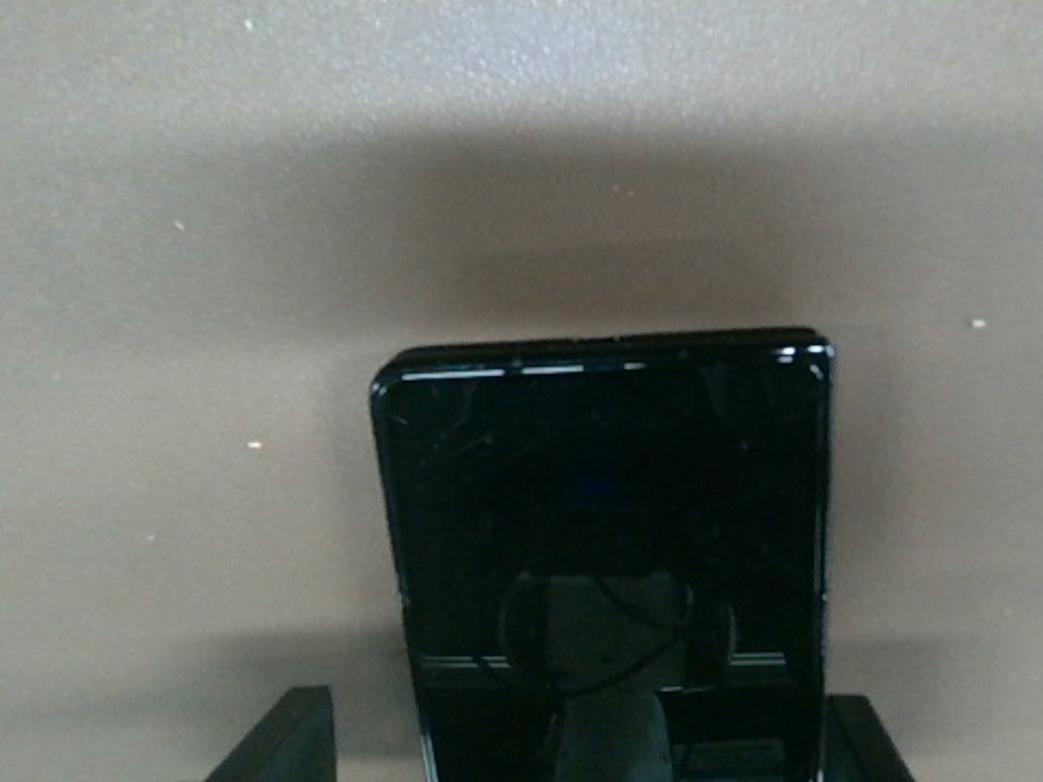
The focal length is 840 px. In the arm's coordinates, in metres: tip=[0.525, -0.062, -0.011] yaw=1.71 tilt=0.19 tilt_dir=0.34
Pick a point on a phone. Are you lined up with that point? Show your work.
Phone: at (648, 465)
Spot straight below the gripper: (587, 713)
Offset right in the picture ≈ 0.011 m
Offset up in the picture ≈ 0.059 m
Picture right, in the arm's axes = (cos(yaw), sin(yaw)) = (cos(1.71), sin(1.71)) = (-0.139, 0.990)
Picture up, in the arm's axes = (-sin(yaw), cos(yaw)) = (-0.990, -0.139)
Move = offset right × picture right + offset up × picture up = 0.011 × (-0.139, 0.990) + 0.059 × (-0.990, -0.139) = (-0.060, 0.003) m
Goal = tip + move = (0.525, -0.062) + (-0.060, 0.003) = (0.465, -0.059) m
Distance to move = √((-0.060)² + 0.003²) = 0.060 m
Lined up (within 0.02 m)? 0.060 ≥ 0.02, so no
